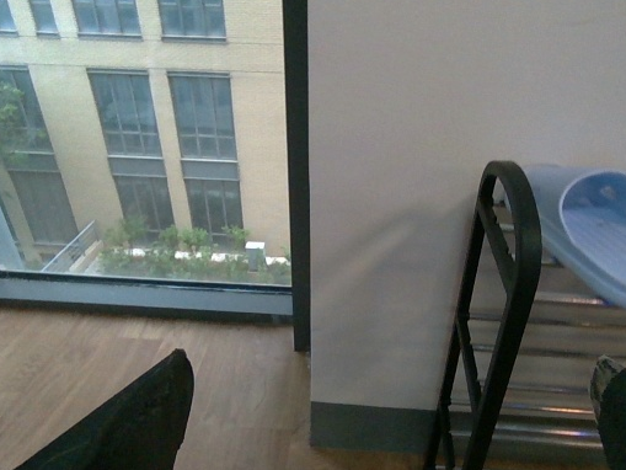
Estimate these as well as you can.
Estimate the distance between the camera and the spot at (42,271). Report lengths in cm. Roughly is fine. Roughly 122 cm.
The spot at (164,35) vs the spot at (415,251), which is nearer the lens? The spot at (415,251).
Estimate the distance between the camera and the spot at (3,218). Report lengths in cm. Roughly is fine. Roughly 115 cm.
